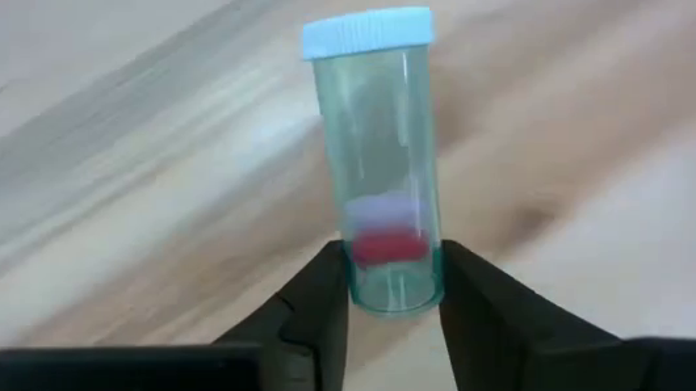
Can you tell how far the green-teal medicine bottle at (x=378, y=159) is from the camera (millimetres)?
=> 87mm
Estimate the camera's range to the white cap at (x=368, y=32). Answer in millimetres.
=> 78mm
I'm wondering how far the green-teal medicine bottle at (x=378, y=159) is from the white cap at (x=368, y=32). Answer in millimetres.
=> 25mm
Please report the distance between the lens and the spot at (x=311, y=269). Answer in millimetres.
=> 87mm
What's the camera's distance to the spot at (x=76, y=125) (millimetres)?
=> 142mm
Tell me how far it is between the spot at (x=523, y=314) and the spot at (x=311, y=269). Answer in millimetres.
=> 41mm
The spot at (x=523, y=314) is how far from the camera (millimetres)?
=> 67mm
